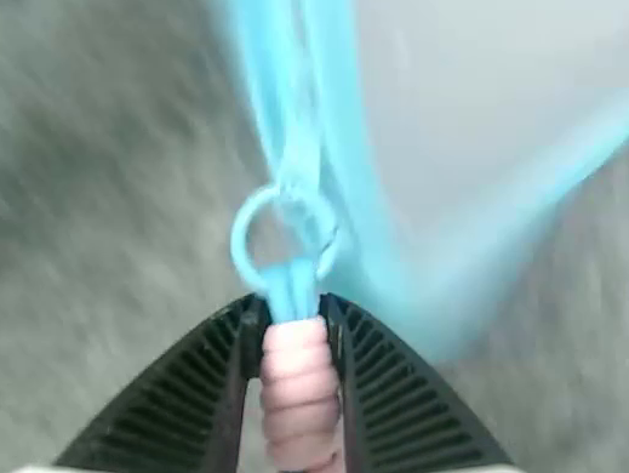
Query: Camera-to-spot at pixel (x=207, y=107) range?
[A] 21.1 centimetres
[B] 44.9 centimetres
Result: A
Query: How much distance lies between the spot at pixel (x=147, y=439) and the spot at pixel (x=178, y=97), point to point?
[A] 15.1 centimetres
[B] 9.1 centimetres
Result: A
Query: How far does the spot at pixel (x=567, y=436) lie from the point of view of this shot?
[A] 100.0 centimetres
[B] 22.9 centimetres
[C] 61.2 centimetres
[D] 37.4 centimetres
Result: B
Query: what is distance of the spot at pixel (x=434, y=75) to the camera
[A] 23.1 centimetres
[B] 4.0 centimetres
[C] 7.1 centimetres
[D] 12.8 centimetres
Result: A
Query: How much distance lies between the spot at pixel (x=377, y=169) and the spot at pixel (x=165, y=309), point to point?
[A] 15.8 centimetres
[B] 9.8 centimetres
Result: B
